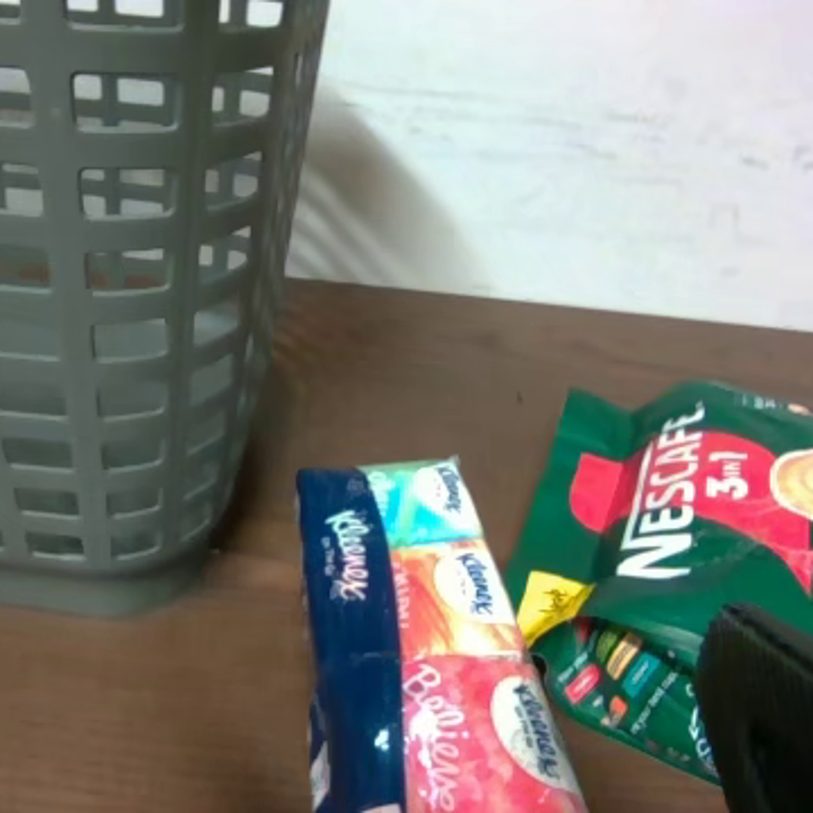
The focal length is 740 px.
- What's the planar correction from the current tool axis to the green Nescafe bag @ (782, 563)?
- right 17.2 cm; down 9.1 cm
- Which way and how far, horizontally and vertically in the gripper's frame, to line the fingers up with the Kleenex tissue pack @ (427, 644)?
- right 4.0 cm; down 9.7 cm
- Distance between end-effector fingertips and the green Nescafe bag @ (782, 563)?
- 24.3 cm
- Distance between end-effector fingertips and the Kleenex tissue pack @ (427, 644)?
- 15.3 cm
